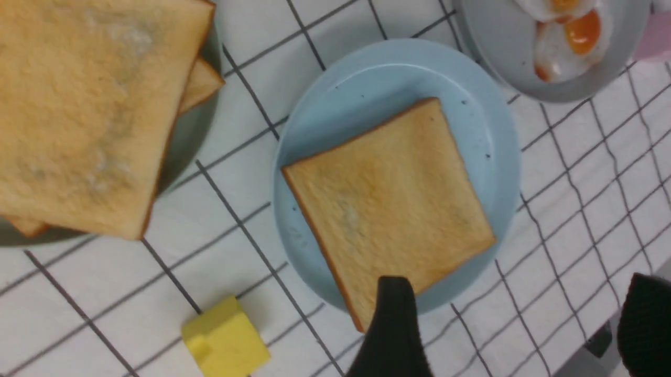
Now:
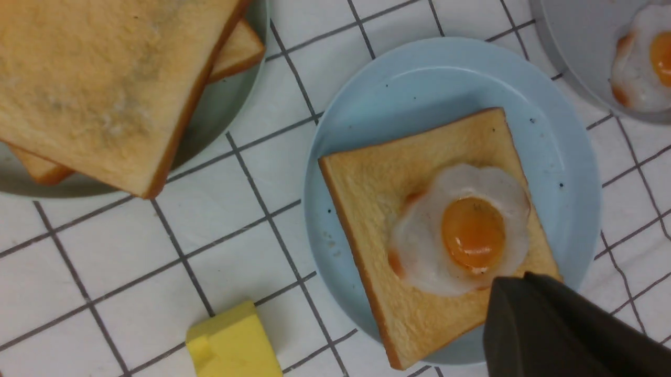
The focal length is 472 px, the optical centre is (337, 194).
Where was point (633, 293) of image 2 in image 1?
[544, 236]
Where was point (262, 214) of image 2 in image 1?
[234, 223]
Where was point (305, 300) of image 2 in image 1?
[280, 287]
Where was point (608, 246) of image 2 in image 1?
[525, 201]
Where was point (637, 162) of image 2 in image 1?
[550, 125]
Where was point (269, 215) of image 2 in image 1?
[240, 222]
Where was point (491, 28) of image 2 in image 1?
[426, 18]
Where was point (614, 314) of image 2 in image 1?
[529, 255]
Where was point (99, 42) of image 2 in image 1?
[69, 105]
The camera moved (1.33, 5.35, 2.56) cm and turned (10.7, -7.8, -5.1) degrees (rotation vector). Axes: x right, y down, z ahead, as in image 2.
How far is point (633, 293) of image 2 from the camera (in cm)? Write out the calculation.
Match in image 1: (544, 236)
Lens distortion: small
Corrected for the turn = (544, 236) rotated by (-10.7, 7.8, 5.1) degrees = (627, 358)
Parallax in y = 358 − 293 = 65 px
Pixels from centre = 358 − 194 = 164 px
Depth = (focal length × move down − pixels from centre × move ahead) / parallax = (472 × 5.35 − 164 × 2.56) / 65 = (2525.2 − 419.84) / 65 = 2105.36 / 65 = 32.4 cm
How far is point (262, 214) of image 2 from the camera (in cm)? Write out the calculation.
Match in image 1: (234, 223)
Lens distortion: small
Corrected for the turn = (234, 223) rotated by (-10.7, 7.8, 5.1) degrees = (292, 305)
Parallax in y = 305 − 214 = 91 px
Pixels from centre = 305 − 194 = 111 px
Depth = (focal length × move down − pixels from centre × move ahead) / parallax = (472 × 5.35 − 111 × 2.56) / 91 = (2525.2 − 284.16) / 91 = 2241.04 / 91 = 24.6 cm
